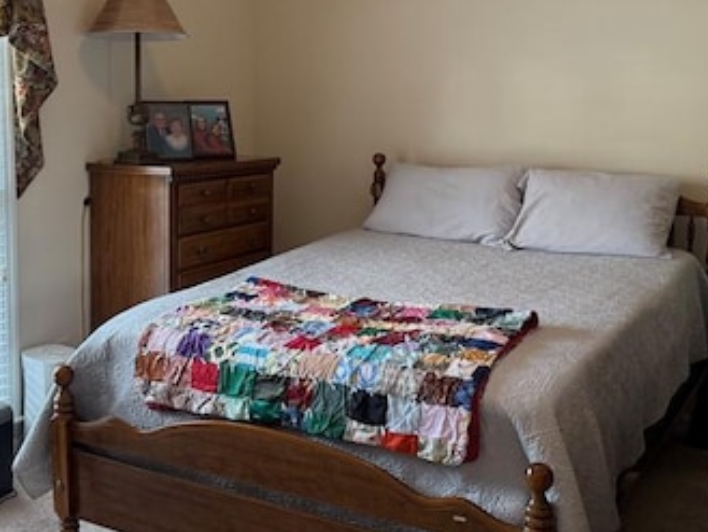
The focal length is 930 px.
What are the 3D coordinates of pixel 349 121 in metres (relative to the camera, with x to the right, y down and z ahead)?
(-0.02, -0.70, 4.43)

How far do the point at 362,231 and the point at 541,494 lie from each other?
2.20 m

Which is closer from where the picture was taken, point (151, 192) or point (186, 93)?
point (151, 192)

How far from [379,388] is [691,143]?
219 cm

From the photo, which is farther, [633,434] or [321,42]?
[321,42]

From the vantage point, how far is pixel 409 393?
7.04ft

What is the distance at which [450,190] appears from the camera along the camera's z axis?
3.95m

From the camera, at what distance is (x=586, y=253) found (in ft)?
11.7

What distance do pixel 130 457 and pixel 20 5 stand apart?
164cm

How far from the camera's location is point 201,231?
11.9 ft

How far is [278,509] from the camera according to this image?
232 centimetres

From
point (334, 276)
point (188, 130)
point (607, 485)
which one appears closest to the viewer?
point (607, 485)

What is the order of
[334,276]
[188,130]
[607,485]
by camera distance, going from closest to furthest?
[607,485]
[334,276]
[188,130]

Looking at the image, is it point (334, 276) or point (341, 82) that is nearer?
point (334, 276)

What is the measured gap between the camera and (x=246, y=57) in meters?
4.52

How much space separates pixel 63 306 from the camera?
3.62 m

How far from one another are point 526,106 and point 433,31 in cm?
55

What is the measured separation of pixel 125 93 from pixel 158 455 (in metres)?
1.85

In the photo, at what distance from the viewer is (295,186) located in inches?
182

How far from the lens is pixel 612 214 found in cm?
359

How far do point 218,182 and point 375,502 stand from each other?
6.07 ft

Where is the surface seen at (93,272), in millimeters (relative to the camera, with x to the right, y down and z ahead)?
(-1055, 26, 3701)

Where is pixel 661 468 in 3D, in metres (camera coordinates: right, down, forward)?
(1.11, 0.73, 3.53)
